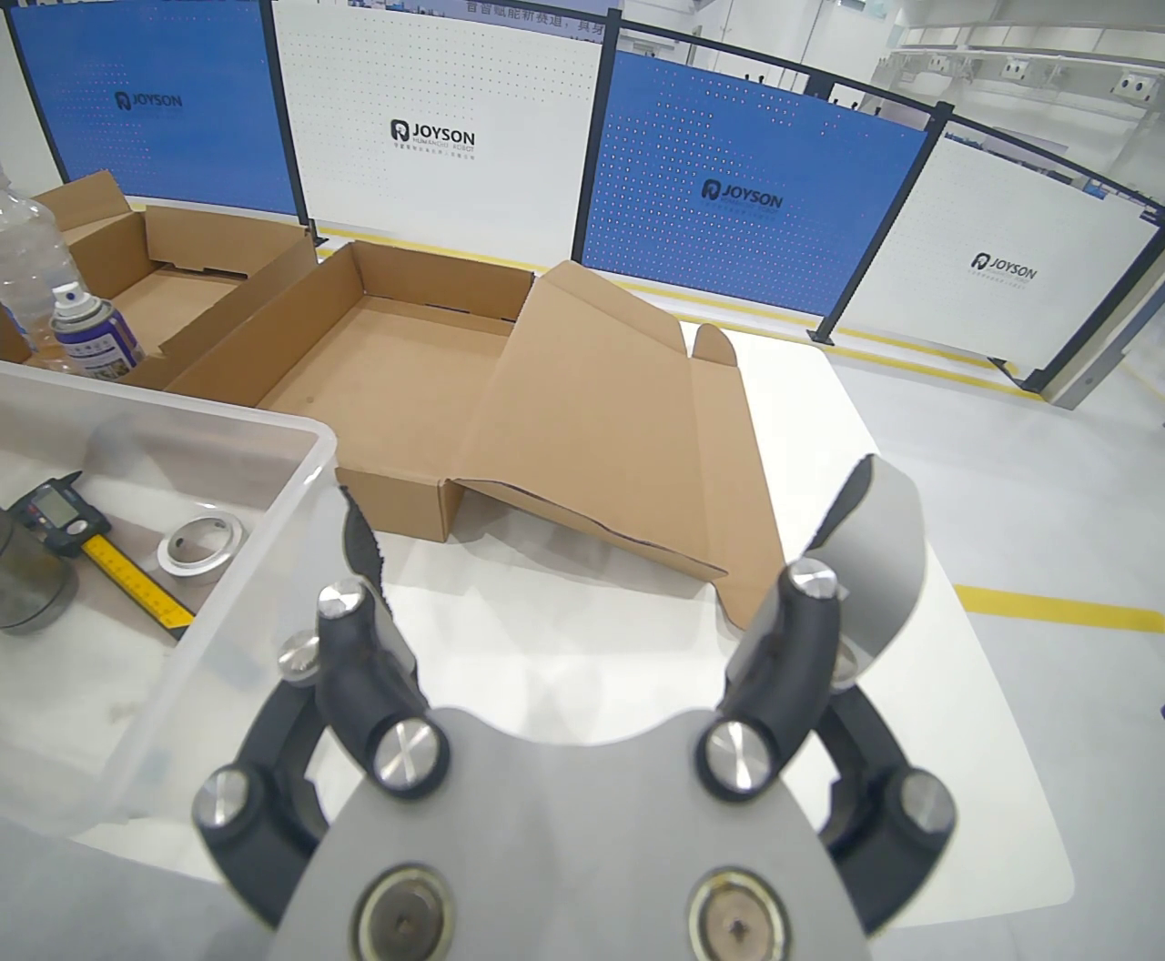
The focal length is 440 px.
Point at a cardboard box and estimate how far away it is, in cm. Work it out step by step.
Location: (580, 415)
Endpoints: (233, 332), (762, 472)
Size in pixels = √((762 − 233)² + (472 − 332)²) = 547 px
True size ≈ 47.9 cm
Distance = focal length × true size / size in pixels = 440 × 47.9 / 547 = 38.5 cm
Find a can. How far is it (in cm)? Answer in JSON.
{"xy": [106, 361], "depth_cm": 29.5}
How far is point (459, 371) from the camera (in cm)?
44.8
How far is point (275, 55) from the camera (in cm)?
180.6
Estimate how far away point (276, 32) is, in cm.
173.7
